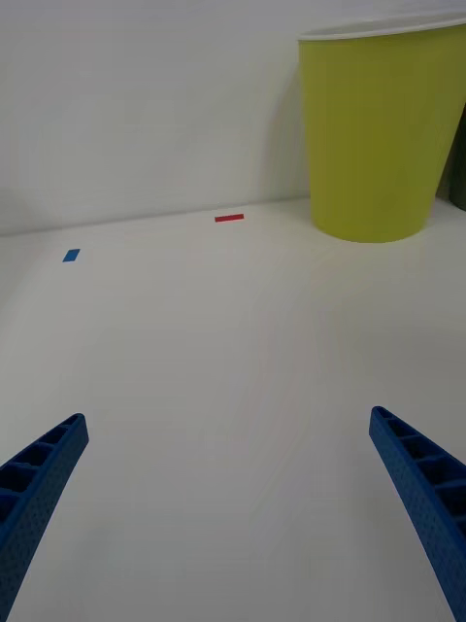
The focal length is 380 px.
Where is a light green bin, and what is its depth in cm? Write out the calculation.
Location: (379, 136)
Opposite edges: (381, 31), (397, 240)
Apparent span = √((397 − 381)² + (240 − 31)²) = 210 px
Actual span ≈ 23.4 cm
Depth = focal length × actual span / apparent span = 380 × 23.4 / 210 = 42.3 cm
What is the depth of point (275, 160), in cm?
59.8
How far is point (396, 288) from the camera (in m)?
0.41
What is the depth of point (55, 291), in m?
0.48
